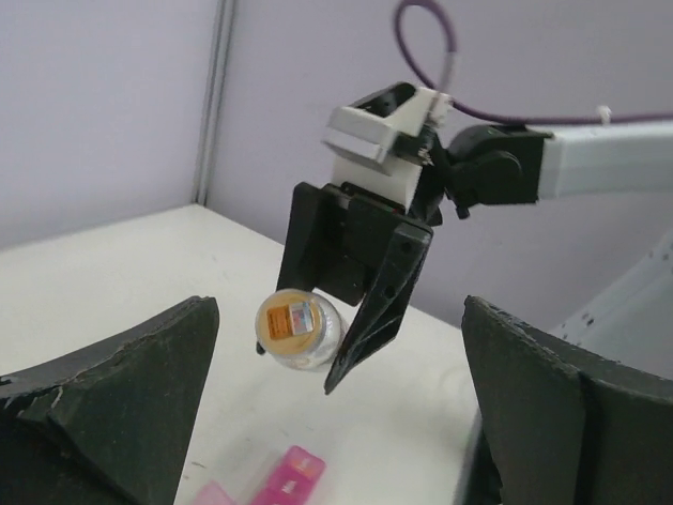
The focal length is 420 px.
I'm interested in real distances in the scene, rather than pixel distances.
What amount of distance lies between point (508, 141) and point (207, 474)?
39.5cm

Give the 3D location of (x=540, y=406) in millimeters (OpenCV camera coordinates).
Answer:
(44, 33, 90)

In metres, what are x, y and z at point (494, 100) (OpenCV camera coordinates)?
(0.255, -0.245, 0.672)

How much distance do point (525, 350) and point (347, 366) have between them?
200mm

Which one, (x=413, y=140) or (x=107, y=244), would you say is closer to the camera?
(x=413, y=140)

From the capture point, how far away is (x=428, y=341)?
2.275 ft

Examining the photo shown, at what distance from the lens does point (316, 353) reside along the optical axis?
24.5 centimetres

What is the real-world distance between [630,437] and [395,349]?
1.983 feet

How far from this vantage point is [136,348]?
9.5cm

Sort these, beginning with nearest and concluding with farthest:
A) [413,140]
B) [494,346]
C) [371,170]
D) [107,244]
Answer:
[494,346]
[413,140]
[371,170]
[107,244]

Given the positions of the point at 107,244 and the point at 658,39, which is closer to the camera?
the point at 658,39

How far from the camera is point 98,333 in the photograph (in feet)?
1.697

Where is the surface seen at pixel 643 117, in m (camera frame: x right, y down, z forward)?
(0.440, -0.194, 0.594)

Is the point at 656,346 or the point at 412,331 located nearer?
the point at 656,346

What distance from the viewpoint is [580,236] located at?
679mm

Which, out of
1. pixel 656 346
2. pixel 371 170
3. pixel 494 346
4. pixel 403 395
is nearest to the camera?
pixel 494 346

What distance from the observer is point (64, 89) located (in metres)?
0.636

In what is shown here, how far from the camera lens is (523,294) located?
0.741 metres

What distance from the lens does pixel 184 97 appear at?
0.844m

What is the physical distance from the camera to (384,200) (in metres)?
0.287

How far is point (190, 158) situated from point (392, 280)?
0.776 m

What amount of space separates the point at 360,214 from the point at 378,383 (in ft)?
1.153

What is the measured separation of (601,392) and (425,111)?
0.201 meters
